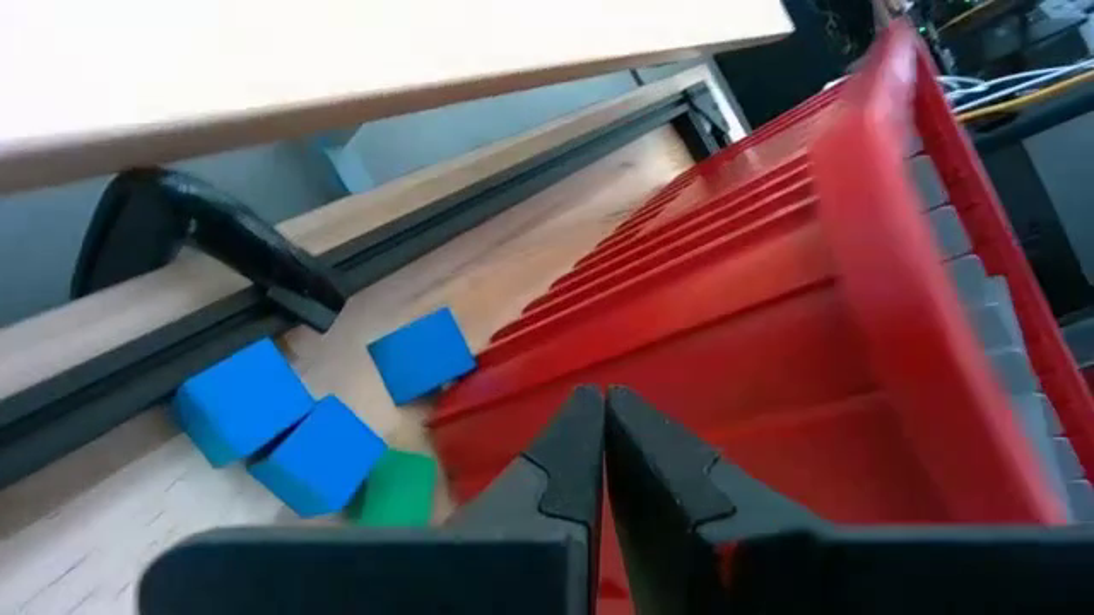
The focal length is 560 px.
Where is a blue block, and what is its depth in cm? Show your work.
Location: (423, 357)
Edges: (381, 377), (460, 337)
Span in pixels = √((460 - 381)² + (377 - 337)²) = 89 px
True span ≈ 4.0 cm
Depth = focal length · true span / span in pixels = 560 · 4.0 / 89 = 25.2 cm
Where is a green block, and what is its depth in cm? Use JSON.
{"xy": [394, 503], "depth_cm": 21.8}
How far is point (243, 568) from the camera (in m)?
0.035
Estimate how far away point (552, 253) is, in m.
0.358
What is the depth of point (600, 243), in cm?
37.9
